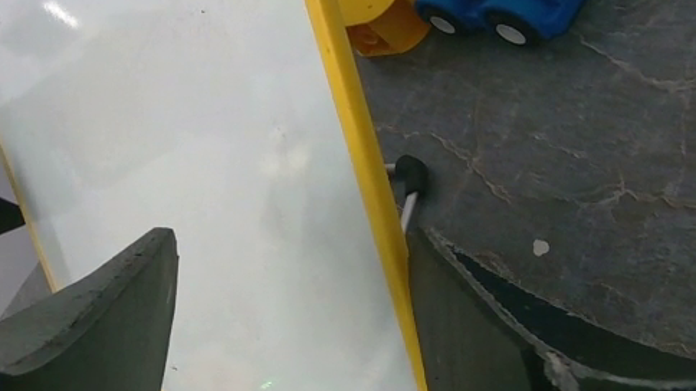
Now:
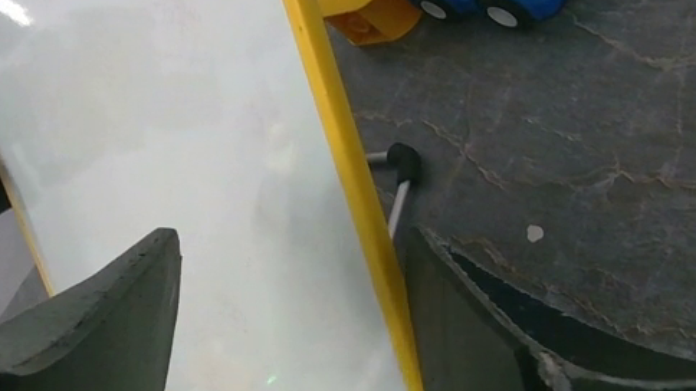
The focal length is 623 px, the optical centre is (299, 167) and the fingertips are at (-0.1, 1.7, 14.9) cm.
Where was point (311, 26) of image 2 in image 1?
[337, 45]
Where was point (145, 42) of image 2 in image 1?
[168, 56]
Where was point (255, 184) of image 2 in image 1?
[273, 194]
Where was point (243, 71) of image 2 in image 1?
[267, 85]
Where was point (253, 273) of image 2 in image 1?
[268, 282]
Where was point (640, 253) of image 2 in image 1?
[644, 270]
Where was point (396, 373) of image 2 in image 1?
[404, 375]
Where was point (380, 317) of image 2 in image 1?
[391, 321]
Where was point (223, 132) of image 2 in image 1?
[243, 146]
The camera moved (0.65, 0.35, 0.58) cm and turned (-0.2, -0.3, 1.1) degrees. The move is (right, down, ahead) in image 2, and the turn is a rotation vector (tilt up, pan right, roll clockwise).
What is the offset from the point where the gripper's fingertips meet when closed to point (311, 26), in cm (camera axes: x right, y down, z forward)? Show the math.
Match in image 1: (337, 45)
Lens distortion: small
Corrected for the turn = (337, 45) rotated by (0.2, 0.3, -1.1) degrees = (338, 42)
Parallax in x = 338 − 311 = 27 px
Pixels from centre = 338 − 299 = 39 px
Depth = (focal length × move right − pixels from centre × move ahead) ÷ parallax = (623 × 0.65 − 39 × 0.58) ÷ 27 = (404.95 − 22.62) ÷ 27 = 382.33 ÷ 27 = 14.2 cm
Right of the camera = (x − centre x) × depth ÷ focal length = (311 − 299) × 14.2 ÷ 623 = 0.3 cm
Down from the camera = (y − centre y) × depth ÷ focal length = (26 − 167) × 14.2 ÷ 623 = -3.2 cm
From the fingertips = (right, down, depth) − fingertips = (0.3, -3.2, 14.2) − (-0.1, 1.7, 14.9) = (0.4, -4.9, -0.7) cm
Between the fingers? no
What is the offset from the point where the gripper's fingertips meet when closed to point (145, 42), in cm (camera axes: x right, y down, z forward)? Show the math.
Match in image 1: (168, 56)
Lens distortion: small
Corrected for the turn = (168, 56) rotated by (0.2, 0.3, -1.1) degrees = (169, 56)
Parallax in x = 169 − 145 = 24 px
Pixels from centre = 169 − 299 = -130 px
Depth = (focal length × move right − pixels from centre × move ahead) ÷ parallax = (623 × 0.65 − (-130) × 0.58) ÷ 24 = (404.95 − (-75.4)) ÷ 24 = 480.35 ÷ 24 = 20.0 cm
Right of the camera = (x − centre x) × depth ÷ focal length = (145 − 299) × 20.0 ÷ 623 = -4.9 cm
Down from the camera = (y − centre y) × depth ÷ focal length = (42 − 167) × 20.0 ÷ 623 = -4.0 cm
From the fingertips = (right, down, depth) − fingertips = (-4.9, -4.0, 20.0) − (-0.1, 1.7, 14.9) = (-4.8, -5.7, 5.1) cm
Between the fingers? no
